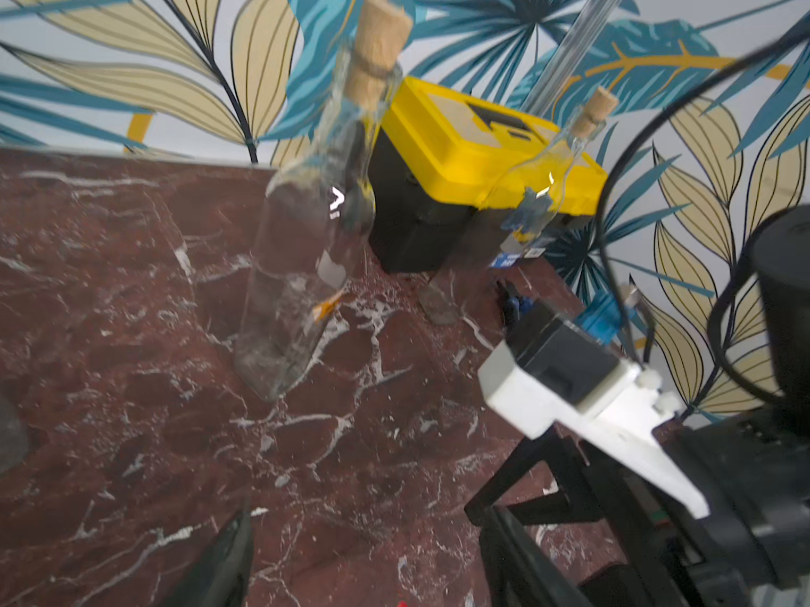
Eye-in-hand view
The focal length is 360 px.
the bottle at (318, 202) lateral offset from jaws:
2.7 centimeters left.
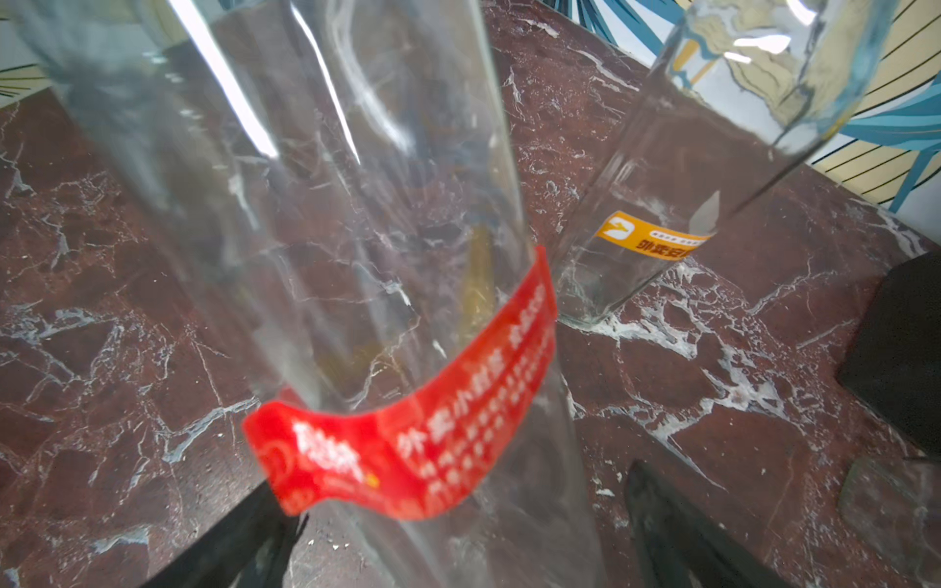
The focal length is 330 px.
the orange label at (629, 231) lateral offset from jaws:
7.9 centimeters right.
